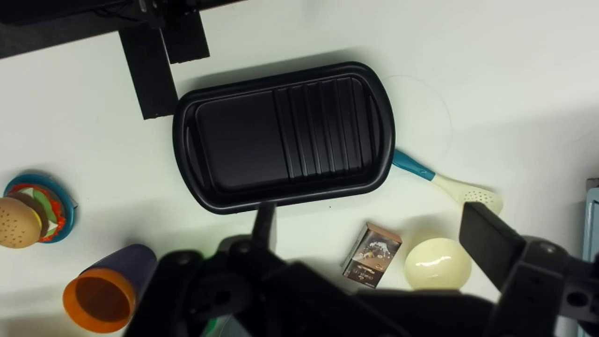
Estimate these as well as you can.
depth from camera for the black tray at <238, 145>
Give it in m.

0.434

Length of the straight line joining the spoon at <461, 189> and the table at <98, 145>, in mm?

465

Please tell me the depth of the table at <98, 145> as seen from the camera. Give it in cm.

44.9

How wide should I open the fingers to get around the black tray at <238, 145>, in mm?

153

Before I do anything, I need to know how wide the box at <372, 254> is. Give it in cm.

5.1

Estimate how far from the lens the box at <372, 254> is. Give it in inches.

17.2

